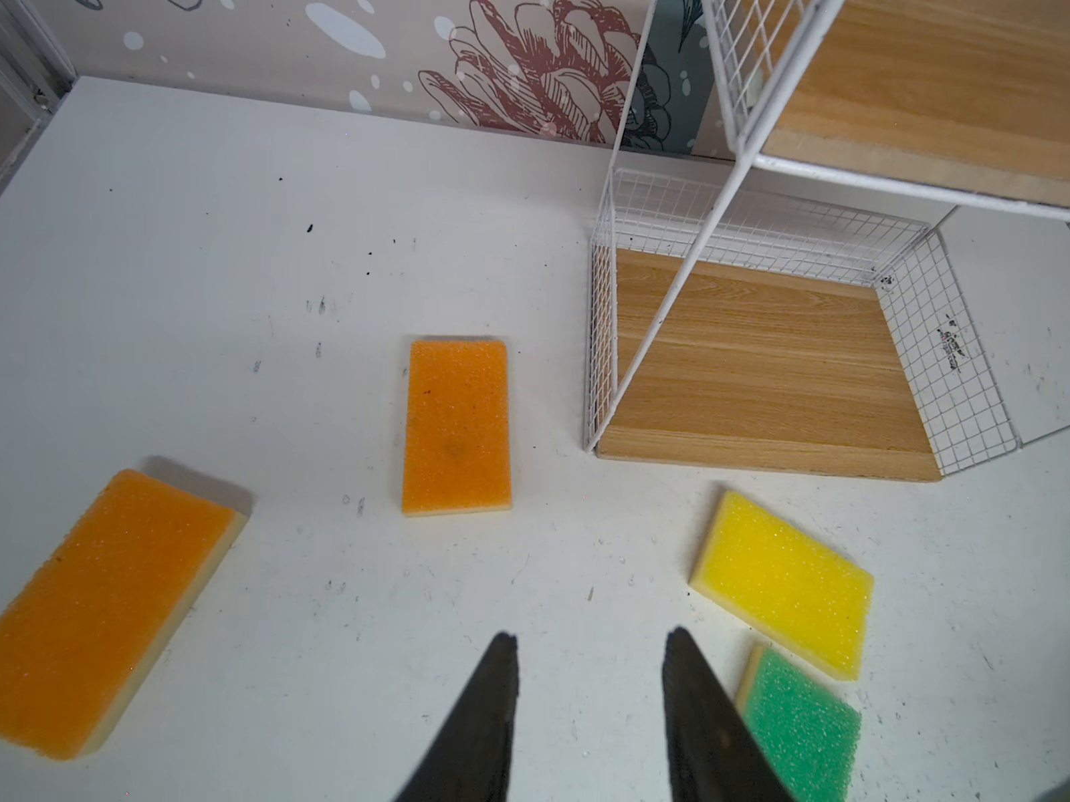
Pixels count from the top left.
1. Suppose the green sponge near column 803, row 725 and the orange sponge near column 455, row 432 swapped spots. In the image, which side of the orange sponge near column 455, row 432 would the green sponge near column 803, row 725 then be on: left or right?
left
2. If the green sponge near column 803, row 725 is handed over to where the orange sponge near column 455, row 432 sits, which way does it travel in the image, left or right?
left
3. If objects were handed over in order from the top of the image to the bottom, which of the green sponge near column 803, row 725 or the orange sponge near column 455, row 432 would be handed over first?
the orange sponge
